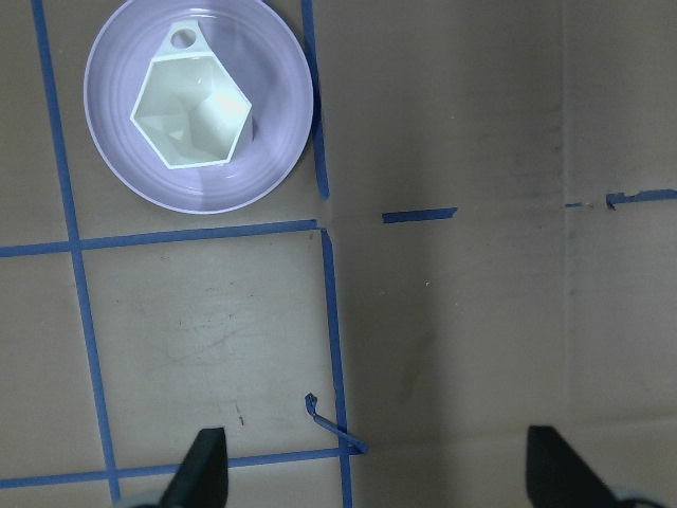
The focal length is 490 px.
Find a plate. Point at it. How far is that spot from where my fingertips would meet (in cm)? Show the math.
Where the fingertips would meet: at (379, 431), depth ≈ 16.0 cm
Plate: at (248, 36), depth ≈ 44.1 cm
Forward = object depth - fingertip depth = 44.1 - 16.0 = 28.1 cm
Right of the fingertips ≈ -9.8 cm
Down from the fingertips ≈ -25.4 cm
Straight-line distance = √(forward² + right² + down²) = √(28.1² + (-9.8)² + (-25.4)²) = 39.1 cm
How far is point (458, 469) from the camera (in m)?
0.52
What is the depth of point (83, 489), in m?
0.51
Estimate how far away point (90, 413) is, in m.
0.49
